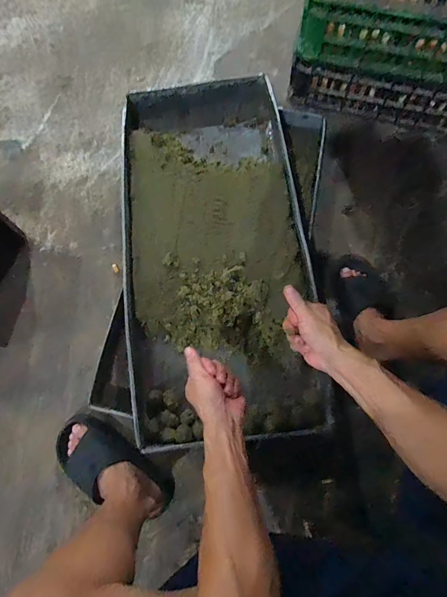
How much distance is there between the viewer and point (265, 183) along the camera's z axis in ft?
2.59

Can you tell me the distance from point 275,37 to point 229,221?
0.76 m

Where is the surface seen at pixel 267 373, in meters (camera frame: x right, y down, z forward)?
(0.086, 0.148, 0.685)

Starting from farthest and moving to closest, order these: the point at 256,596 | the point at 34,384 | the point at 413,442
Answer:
the point at 34,384
the point at 413,442
the point at 256,596

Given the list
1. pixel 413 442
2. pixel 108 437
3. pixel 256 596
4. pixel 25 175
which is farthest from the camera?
pixel 25 175

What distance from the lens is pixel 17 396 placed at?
30.98 inches

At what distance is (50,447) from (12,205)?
630 millimetres

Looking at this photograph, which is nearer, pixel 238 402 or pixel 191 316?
pixel 238 402

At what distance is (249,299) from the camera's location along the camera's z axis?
2.340 ft

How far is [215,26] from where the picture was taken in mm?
1155

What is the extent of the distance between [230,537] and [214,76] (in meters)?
1.17

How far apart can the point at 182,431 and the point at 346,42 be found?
0.95 metres

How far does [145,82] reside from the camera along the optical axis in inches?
42.41

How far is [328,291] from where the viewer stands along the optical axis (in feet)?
2.63

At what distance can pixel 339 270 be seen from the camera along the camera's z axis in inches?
31.78

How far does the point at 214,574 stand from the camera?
0.34 metres

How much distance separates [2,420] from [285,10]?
1.47 metres

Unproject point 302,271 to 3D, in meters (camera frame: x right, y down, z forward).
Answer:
(0.162, -0.054, 0.708)

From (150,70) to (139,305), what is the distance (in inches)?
32.75

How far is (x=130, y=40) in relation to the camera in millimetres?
1160

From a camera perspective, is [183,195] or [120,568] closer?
[120,568]

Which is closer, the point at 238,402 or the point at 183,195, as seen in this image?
the point at 238,402

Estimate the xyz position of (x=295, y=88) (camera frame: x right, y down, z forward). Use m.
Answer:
(0.204, -0.593, 0.979)
